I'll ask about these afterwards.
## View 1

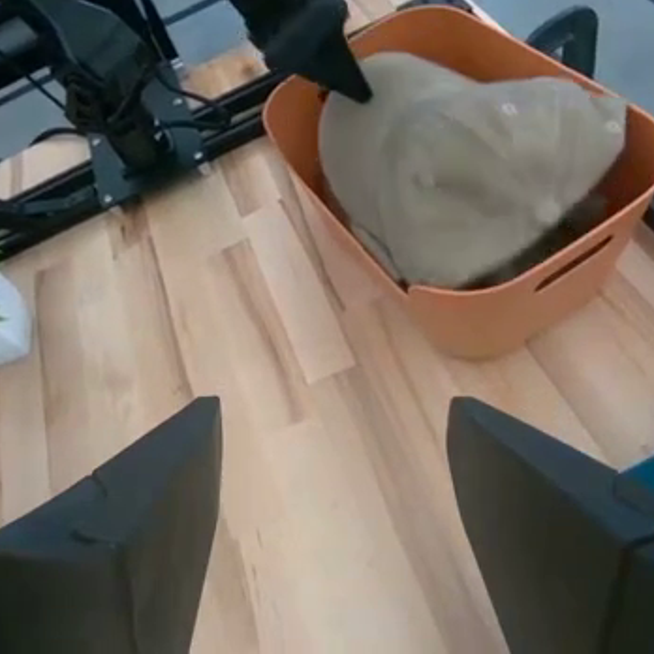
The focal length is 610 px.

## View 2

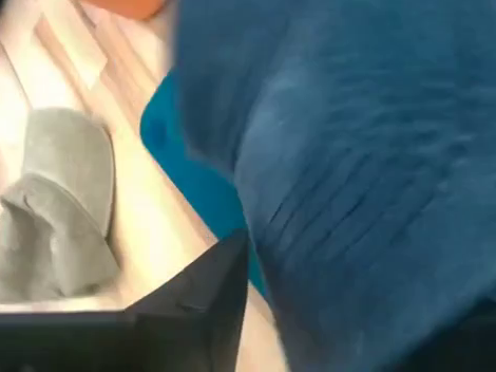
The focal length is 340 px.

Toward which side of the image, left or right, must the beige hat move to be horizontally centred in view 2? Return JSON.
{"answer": "right"}
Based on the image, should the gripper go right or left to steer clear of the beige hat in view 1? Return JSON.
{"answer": "left"}
